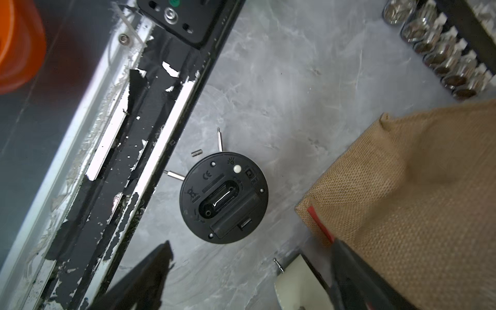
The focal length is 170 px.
Q1. left or right for the small loose pin at 197,152
Use a full sentence.
A1. In this image, the small loose pin at 197,152 sits on the gripper's left.

Q2. Is the black alarm clock at 224,198 inside 2 in of the manipulator's finger tips?
A2. No.

Q3. Is the canvas bag at 402,188 less than 10 in away from the gripper tips or not?
A3. Yes.

Q4. Give me the depth of the small loose pin at 197,152. Use a full sentence.
A4. The camera's distance to the small loose pin at 197,152 comes out to 8.1 in.

